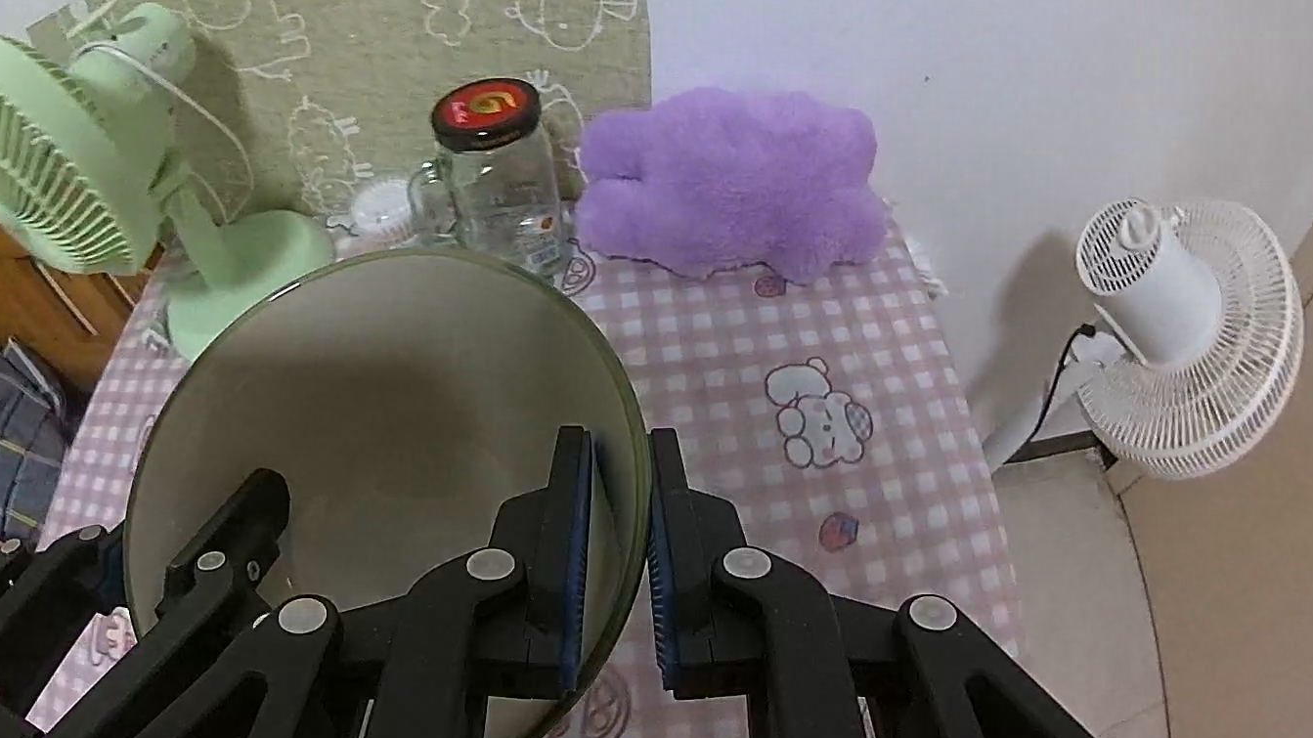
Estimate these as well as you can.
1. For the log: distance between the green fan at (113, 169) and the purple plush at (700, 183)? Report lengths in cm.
37 cm or so.
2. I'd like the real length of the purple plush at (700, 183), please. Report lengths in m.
Around 0.21 m, longest side.
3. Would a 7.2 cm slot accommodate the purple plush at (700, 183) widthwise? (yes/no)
No
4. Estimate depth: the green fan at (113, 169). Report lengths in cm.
24 cm, roughly.
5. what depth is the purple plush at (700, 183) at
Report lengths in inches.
Its depth is about 16 in.
